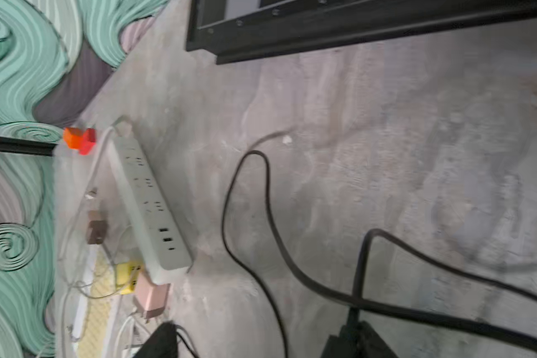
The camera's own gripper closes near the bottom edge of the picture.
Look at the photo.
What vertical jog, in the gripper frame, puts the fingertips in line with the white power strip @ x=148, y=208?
Move the gripper 10.2 centimeters down.
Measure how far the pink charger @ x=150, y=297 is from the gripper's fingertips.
approx 30.4 centimeters
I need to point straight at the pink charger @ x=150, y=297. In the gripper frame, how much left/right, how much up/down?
The gripper should go 13.6 centimeters left and 19.5 centimeters down.
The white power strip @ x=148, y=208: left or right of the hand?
From what I can see, left.
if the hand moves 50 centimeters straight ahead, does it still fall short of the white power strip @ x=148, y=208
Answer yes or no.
no
